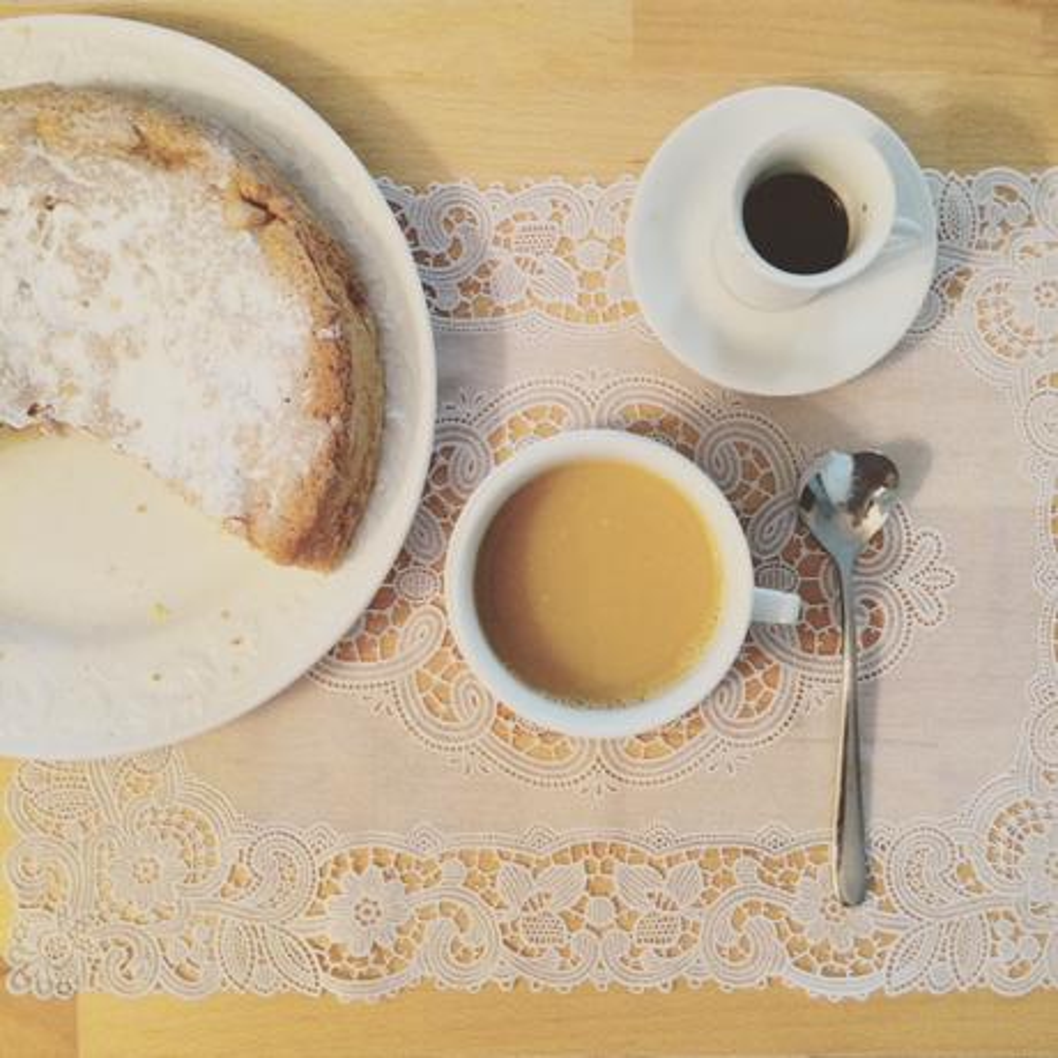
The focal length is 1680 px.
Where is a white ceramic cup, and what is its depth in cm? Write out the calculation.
Location: (730, 560)
Opposite edges: (449, 550), (794, 619)
Apparent size = √((794 - 449)² + (619 - 550)²) = 352 px
Physical size ≈ 10.6 cm
Depth = focal length × physical size / apparent size = 1680 × 10.6 / 352 = 50.6 cm
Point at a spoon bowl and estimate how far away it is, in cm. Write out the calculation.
Location: (847, 500)
Opposite edges: (824, 546), (872, 451)
Apparent size = √((872 - 824)² + (546 - 451)²) = 106 px
Physical size ≈ 3.4 cm
Depth = focal length × physical size / apparent size = 1680 × 3.4 / 106 = 53.9 cm
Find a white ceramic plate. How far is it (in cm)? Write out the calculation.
Location: (698, 281)
Opposite edges: (672, 134), (861, 371)
Apparent size = √((861 - 672)² + (371 - 134)²) = 303 px
Physical size ≈ 9.5 cm
Depth = focal length × physical size / apparent size = 1680 × 9.5 / 303 = 52.7 cm
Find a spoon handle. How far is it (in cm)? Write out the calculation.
Location: (849, 764)
Opposite edges: (849, 562), (849, 902)
Apparent size = 902 - 562 = 340 px
Physical size ≈ 10.9 cm
Depth = focal length × physical size / apparent size = 1680 × 10.9 / 340 = 53.9 cm
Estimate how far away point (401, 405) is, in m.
0.527
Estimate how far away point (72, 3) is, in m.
0.537
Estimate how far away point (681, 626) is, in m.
0.518
